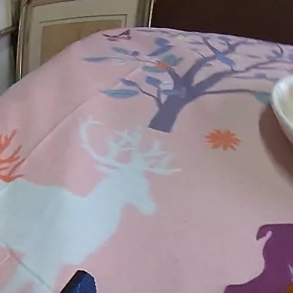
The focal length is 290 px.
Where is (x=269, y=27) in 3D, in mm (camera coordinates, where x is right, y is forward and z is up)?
(458, 1013, 497)

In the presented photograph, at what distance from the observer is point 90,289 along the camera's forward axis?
0.112 meters

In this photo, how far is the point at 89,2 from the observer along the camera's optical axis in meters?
1.110

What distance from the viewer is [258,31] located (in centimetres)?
103.2

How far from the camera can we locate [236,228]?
0.175m

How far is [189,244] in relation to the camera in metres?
0.167

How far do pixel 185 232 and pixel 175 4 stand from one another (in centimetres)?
110.1

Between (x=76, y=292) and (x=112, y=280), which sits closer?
(x=76, y=292)

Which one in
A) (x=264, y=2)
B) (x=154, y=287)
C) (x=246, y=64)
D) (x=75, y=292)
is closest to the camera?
(x=75, y=292)

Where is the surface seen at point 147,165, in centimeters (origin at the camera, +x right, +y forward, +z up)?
(0.1, 23.0, -1.5)

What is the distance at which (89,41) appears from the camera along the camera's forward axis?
54.3cm

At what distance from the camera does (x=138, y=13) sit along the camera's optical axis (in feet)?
3.562

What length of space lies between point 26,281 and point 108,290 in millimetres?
49

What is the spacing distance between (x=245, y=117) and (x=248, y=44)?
0.305 meters

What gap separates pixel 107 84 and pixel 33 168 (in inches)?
6.73

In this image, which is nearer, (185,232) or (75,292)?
(75,292)

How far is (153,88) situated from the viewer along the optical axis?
35.2 centimetres

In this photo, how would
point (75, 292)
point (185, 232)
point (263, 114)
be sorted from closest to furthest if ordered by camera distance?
1. point (75, 292)
2. point (185, 232)
3. point (263, 114)

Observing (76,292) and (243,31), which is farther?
(243,31)

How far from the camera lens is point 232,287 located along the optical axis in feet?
0.462

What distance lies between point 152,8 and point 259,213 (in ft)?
3.626

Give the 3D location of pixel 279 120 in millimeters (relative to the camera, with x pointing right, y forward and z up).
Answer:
(111, 225, 25)

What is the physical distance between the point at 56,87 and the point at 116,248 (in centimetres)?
24.4
